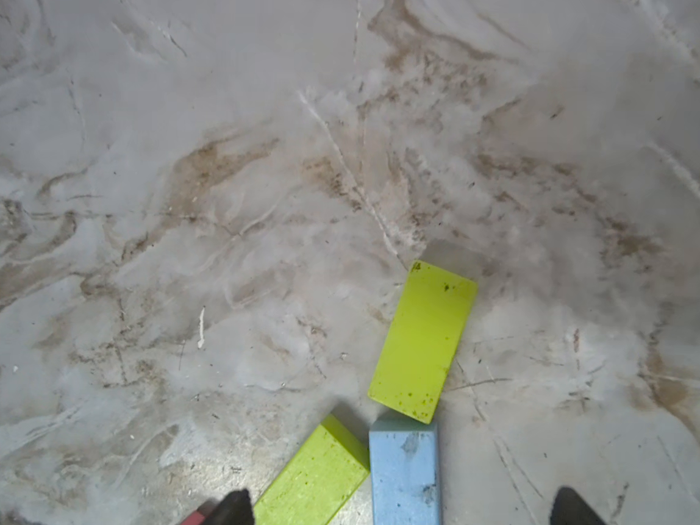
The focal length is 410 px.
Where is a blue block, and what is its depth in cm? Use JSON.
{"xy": [407, 504], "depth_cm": 17.6}
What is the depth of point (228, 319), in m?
0.203
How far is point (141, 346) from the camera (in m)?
0.209
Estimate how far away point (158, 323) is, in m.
0.208
